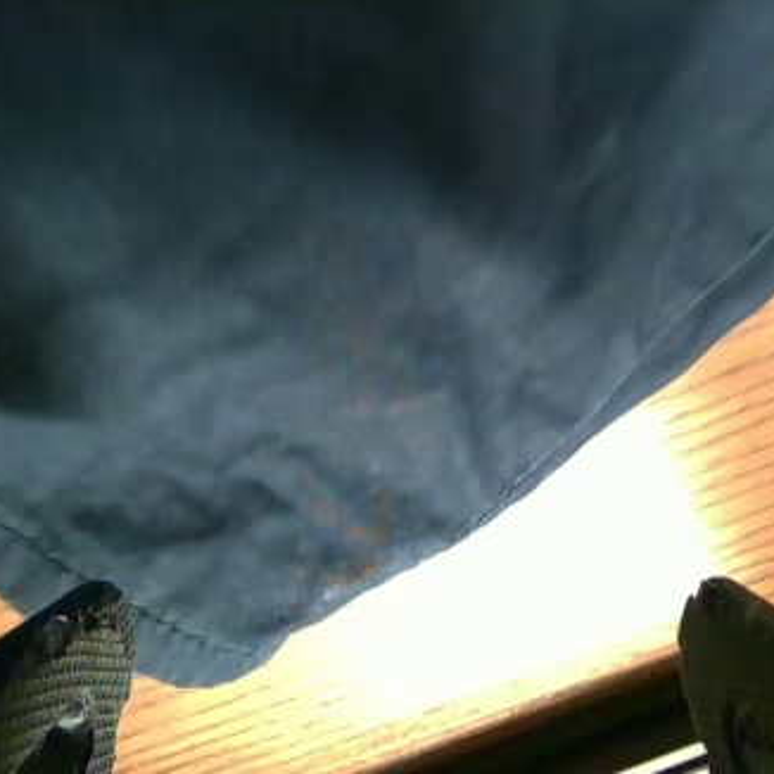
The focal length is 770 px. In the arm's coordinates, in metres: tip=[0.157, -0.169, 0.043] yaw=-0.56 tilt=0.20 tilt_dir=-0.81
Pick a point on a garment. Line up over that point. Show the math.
Garment: pixel (195, 229)
Spot straight below the gripper: (348, 393)
Error right in the image ≈ -0.023 m
Error up in the image ≈ 0.033 m
Image right, in the arm's axes = (cos(yaw), sin(yaw)) = (cos(-0.56), sin(-0.56)) = (0.847, -0.531)
Image up, in the arm's axes = (-sin(yaw), cos(yaw)) = (0.531, 0.847)
Move = error right × image right + error up × image up = -0.023 × (0.847, -0.531) + 0.033 × (0.531, 0.847) = (-0.002, 0.040) m
New position = tip + move = (0.157, -0.169) + (-0.002, 0.040) = (0.155, -0.129) m
Length of the move = √((-0.002)² + 0.040²) = 0.040 m
Lined up before moving (within 0.02 m)? 0.040 ≥ 0.02, so no
